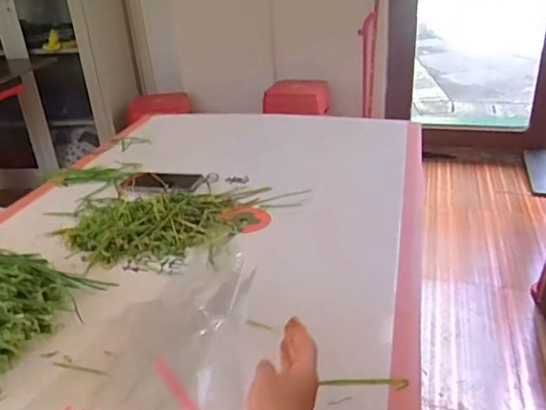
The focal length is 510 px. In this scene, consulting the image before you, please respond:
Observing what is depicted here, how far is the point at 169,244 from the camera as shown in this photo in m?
0.852

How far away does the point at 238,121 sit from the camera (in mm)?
1427

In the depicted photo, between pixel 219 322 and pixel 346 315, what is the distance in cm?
32.2

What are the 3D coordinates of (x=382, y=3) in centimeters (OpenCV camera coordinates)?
(55.7, -102.0, 256.7)

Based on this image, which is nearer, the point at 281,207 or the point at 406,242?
the point at 406,242

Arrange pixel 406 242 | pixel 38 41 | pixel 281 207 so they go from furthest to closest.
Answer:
pixel 38 41 > pixel 281 207 > pixel 406 242

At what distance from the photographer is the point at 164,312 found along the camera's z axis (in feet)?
2.219

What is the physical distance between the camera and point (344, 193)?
1.359 m

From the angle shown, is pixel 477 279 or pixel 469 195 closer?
pixel 477 279

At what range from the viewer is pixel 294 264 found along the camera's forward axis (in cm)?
80.5

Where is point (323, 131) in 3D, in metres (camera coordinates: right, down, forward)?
(0.136, -0.199, 1.374)

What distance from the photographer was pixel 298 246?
810mm

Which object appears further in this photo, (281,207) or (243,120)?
(243,120)

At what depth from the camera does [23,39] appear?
2.561 meters

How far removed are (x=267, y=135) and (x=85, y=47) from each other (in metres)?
1.589

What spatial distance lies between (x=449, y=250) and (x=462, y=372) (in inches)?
28.20

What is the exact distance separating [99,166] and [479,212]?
207.1 cm

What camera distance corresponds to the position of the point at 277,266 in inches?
31.45

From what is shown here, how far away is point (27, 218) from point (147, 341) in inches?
19.69

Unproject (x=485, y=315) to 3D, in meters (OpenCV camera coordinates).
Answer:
(0.793, 0.410, 1.901)

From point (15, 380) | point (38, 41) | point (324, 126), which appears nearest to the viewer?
point (15, 380)

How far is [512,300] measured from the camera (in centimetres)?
200.7

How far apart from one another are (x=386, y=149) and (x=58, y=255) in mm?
791
